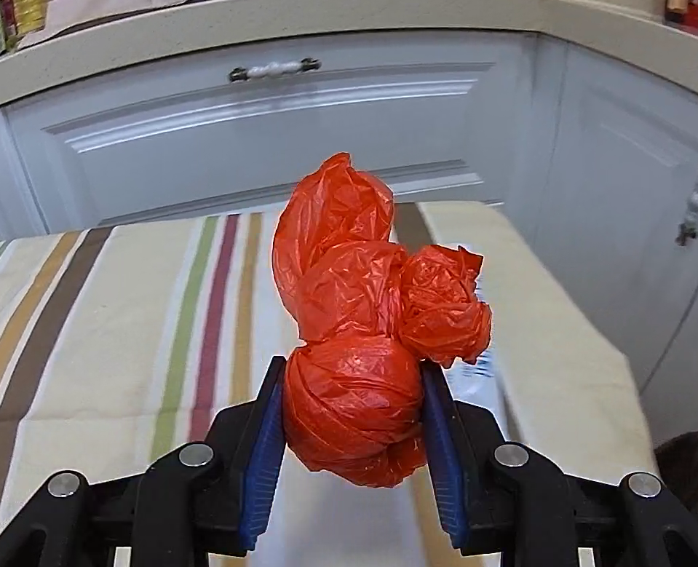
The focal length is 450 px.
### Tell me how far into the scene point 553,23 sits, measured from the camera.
523 mm

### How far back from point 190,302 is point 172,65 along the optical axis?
191 mm

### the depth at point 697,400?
434 mm

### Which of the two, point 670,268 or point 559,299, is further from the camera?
point 670,268

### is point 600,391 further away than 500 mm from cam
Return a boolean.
false

